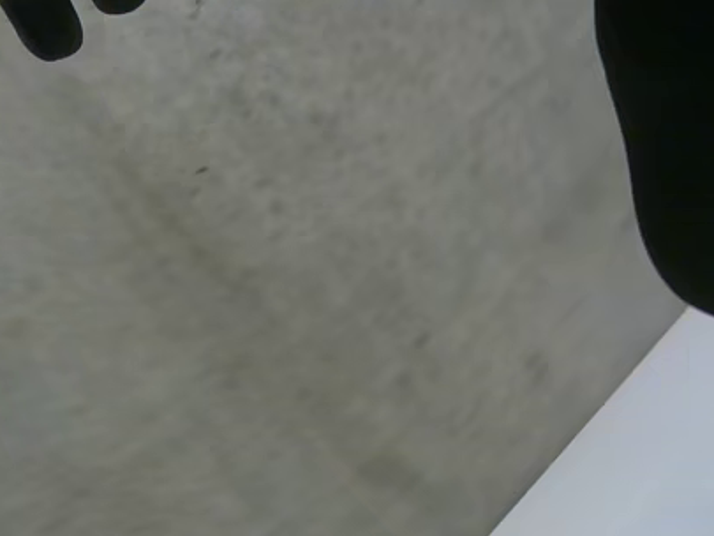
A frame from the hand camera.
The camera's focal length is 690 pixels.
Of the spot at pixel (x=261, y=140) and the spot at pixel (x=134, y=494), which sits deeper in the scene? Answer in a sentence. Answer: Between the spot at pixel (x=261, y=140) and the spot at pixel (x=134, y=494), the one lying at greater depth is the spot at pixel (x=261, y=140).
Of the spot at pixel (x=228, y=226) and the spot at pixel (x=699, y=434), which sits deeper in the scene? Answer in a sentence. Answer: Between the spot at pixel (x=228, y=226) and the spot at pixel (x=699, y=434), the one lying at greater depth is the spot at pixel (x=228, y=226).
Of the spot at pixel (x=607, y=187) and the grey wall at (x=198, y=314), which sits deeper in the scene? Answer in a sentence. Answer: Between the spot at pixel (x=607, y=187) and the grey wall at (x=198, y=314), the one lying at greater depth is the spot at pixel (x=607, y=187).
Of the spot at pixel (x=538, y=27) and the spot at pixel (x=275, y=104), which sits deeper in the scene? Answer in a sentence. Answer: Between the spot at pixel (x=538, y=27) and the spot at pixel (x=275, y=104), the one lying at greater depth is the spot at pixel (x=538, y=27).
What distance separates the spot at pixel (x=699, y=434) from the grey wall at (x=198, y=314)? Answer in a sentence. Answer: As the crow flies, the spot at pixel (x=699, y=434) to the grey wall at (x=198, y=314) is 41.2 cm.
